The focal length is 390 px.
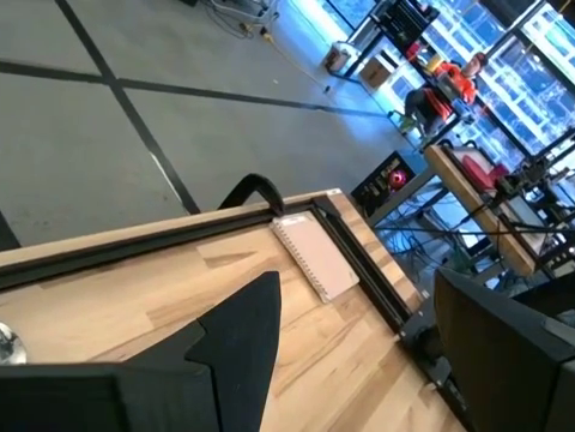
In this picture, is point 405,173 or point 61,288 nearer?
point 61,288

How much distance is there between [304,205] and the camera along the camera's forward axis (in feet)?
2.701

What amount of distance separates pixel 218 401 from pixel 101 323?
17.10 inches

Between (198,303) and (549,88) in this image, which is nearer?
(198,303)

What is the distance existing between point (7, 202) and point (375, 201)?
2.264 metres

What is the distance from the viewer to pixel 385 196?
2.904 m

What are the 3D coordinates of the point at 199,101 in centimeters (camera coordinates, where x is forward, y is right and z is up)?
(262.7, -57.4, 75.5)

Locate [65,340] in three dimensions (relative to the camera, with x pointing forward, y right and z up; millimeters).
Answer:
(410, -224, -126)

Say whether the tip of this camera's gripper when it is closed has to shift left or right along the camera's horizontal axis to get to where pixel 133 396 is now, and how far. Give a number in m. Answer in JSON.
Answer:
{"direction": "left", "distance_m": 0.035}

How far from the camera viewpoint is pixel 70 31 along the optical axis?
2.250m

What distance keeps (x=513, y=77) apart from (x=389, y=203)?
9.971 ft

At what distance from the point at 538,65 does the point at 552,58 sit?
14.8 centimetres

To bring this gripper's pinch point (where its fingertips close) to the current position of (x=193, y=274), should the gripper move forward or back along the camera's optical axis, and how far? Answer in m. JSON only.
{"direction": "forward", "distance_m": 0.449}

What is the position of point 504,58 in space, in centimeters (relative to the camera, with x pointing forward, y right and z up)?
(417.1, 245.3, 178.0)

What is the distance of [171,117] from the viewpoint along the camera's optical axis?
2327 mm

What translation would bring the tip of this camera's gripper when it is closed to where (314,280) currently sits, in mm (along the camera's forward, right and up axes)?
(586, 30, -95)

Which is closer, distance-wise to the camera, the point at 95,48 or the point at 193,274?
the point at 193,274

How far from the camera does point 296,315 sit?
2.052ft

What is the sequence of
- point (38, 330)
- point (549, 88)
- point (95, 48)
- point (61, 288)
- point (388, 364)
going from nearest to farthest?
point (38, 330), point (61, 288), point (388, 364), point (95, 48), point (549, 88)

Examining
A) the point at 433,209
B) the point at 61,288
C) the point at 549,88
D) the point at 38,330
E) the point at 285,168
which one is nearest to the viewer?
the point at 38,330

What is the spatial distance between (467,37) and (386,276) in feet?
14.678

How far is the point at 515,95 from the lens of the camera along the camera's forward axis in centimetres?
417.9

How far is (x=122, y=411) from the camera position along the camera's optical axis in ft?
0.124

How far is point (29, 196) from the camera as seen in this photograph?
1471mm

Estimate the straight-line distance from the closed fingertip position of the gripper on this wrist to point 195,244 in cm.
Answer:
50.9

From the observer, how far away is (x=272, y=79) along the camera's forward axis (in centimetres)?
363.1

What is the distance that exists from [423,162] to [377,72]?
2.393 m
